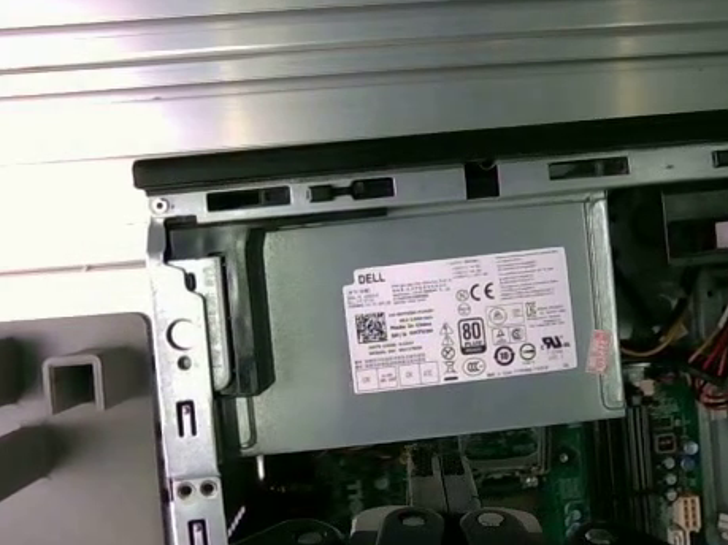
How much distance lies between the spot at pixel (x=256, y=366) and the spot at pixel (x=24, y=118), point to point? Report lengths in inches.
About 10.6in.

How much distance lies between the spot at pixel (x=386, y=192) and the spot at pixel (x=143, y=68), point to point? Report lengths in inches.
About 9.4in.

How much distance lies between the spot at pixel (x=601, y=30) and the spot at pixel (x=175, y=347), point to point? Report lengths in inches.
About 12.1in.

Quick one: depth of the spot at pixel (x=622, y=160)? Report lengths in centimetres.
About 20.3cm.

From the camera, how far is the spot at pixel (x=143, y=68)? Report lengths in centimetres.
About 38.0cm.

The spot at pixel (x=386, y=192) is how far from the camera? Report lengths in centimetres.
About 20.6cm.

